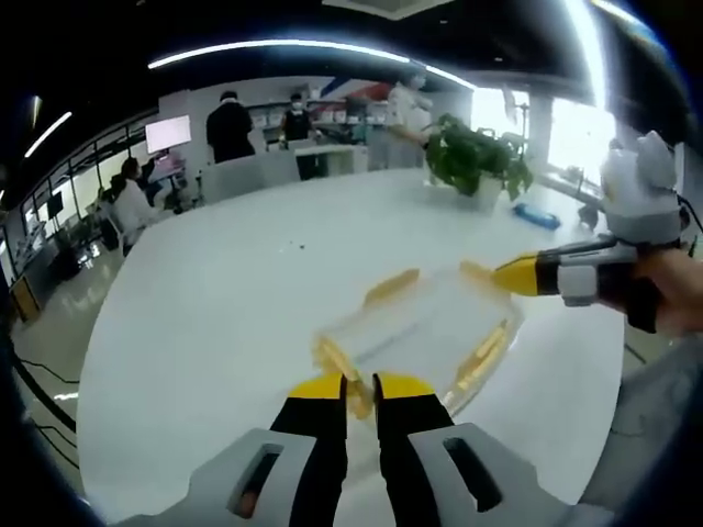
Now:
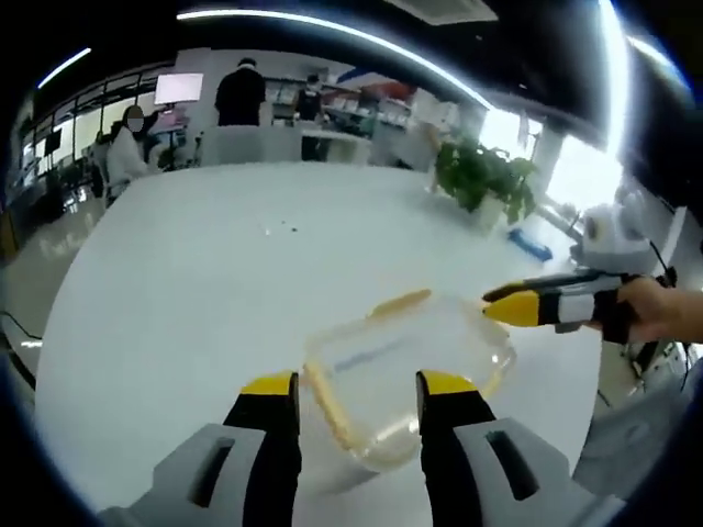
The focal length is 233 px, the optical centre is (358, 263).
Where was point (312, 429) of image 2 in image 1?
hidden
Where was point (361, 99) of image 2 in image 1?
[348, 107]
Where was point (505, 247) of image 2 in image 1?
[512, 223]
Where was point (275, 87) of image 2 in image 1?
[260, 113]
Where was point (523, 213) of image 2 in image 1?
[523, 187]
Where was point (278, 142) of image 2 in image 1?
[276, 166]
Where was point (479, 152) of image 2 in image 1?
[466, 135]
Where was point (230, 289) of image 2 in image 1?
[252, 309]
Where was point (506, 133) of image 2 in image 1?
[493, 110]
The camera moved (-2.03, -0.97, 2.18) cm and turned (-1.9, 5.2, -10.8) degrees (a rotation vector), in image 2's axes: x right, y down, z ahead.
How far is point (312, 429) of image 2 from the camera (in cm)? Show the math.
Same point in image 1: hidden, so can't triangulate
Depth ≈ 15.3 cm
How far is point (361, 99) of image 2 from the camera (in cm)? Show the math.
Same point in image 1: (348, 107)
Lens distortion: too large to triangulate
Depth ≈ 364.6 cm
